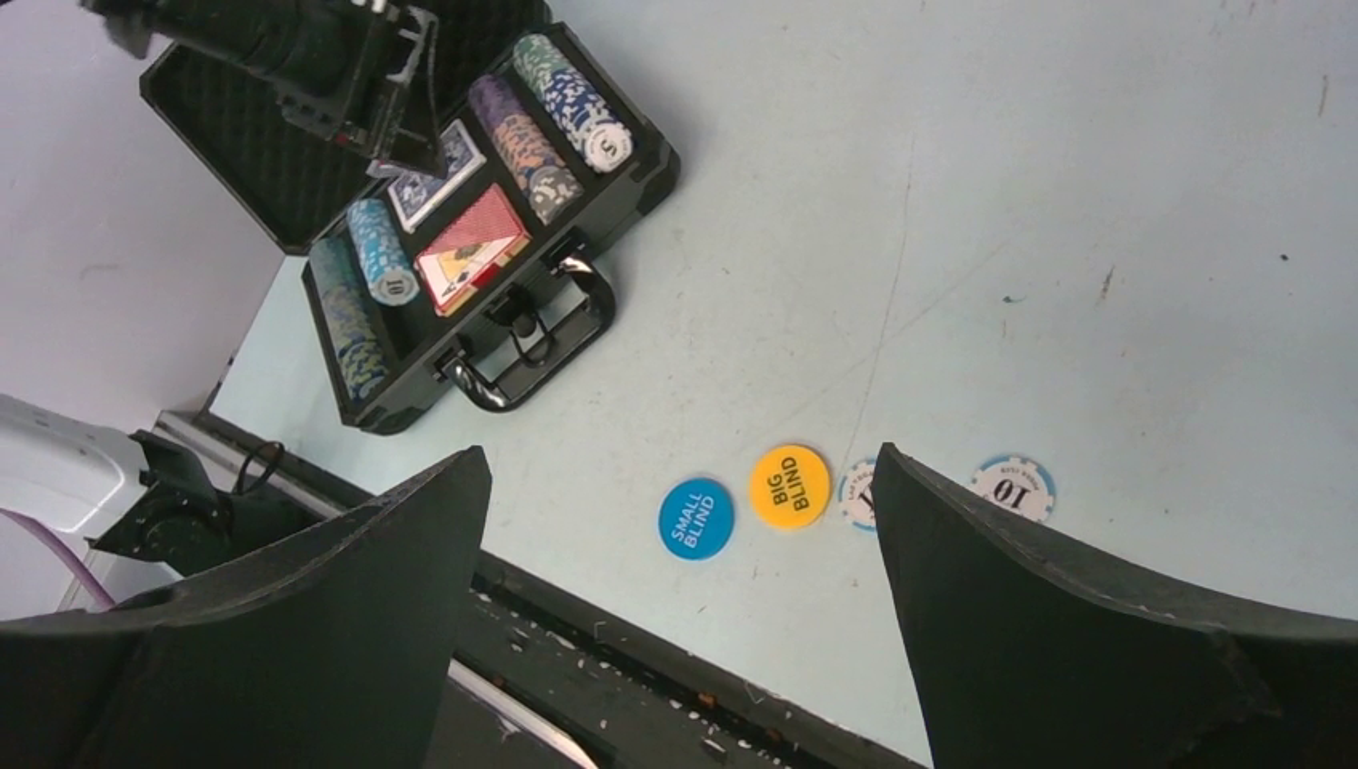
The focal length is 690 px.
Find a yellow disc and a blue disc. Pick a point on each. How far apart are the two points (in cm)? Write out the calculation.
Yellow disc: at (790, 481), depth ≈ 41.1 cm
Blue disc: at (695, 511), depth ≈ 43.2 cm
Offset in the image plane ≈ 6.0 cm
Depth offset = 43.2 - 41.1 = 2.1 cm
Straight-line distance = √(offset in the image plane² + depth offset²) = √(6.0² + 2.1²) = 6.4 cm
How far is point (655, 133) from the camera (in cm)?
49.0
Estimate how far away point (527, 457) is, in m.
0.513
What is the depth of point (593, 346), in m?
0.519
